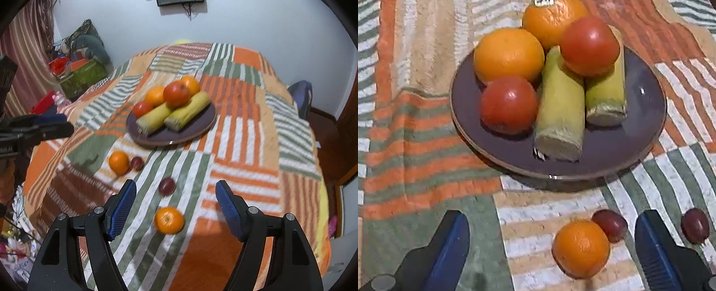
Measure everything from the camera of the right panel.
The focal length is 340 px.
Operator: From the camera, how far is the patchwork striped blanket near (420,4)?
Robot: about 14.8in
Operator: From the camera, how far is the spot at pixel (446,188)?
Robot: about 9.7in
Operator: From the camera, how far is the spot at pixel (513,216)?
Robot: about 9.5in
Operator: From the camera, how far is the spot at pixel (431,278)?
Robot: about 3.3in
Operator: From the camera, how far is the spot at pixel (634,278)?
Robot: about 8.4in
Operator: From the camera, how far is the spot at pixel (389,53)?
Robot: about 13.0in
